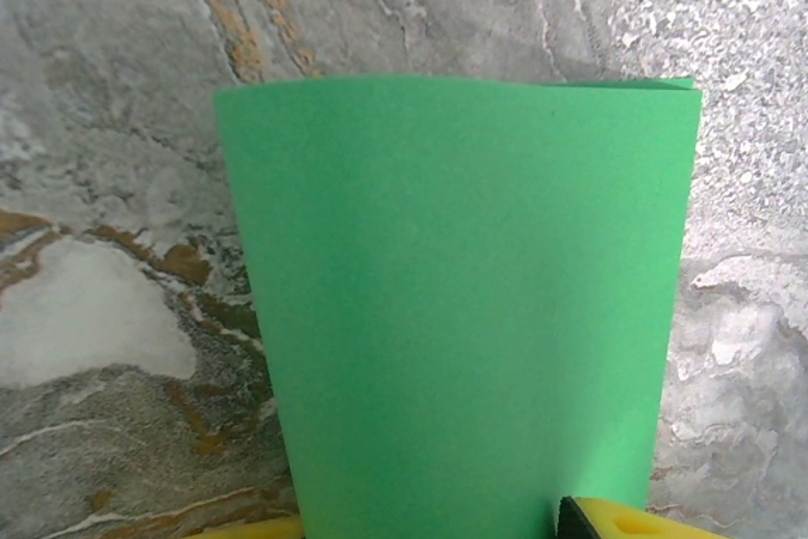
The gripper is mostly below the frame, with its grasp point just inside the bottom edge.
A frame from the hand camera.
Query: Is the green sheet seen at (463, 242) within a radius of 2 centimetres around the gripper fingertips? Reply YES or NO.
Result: NO
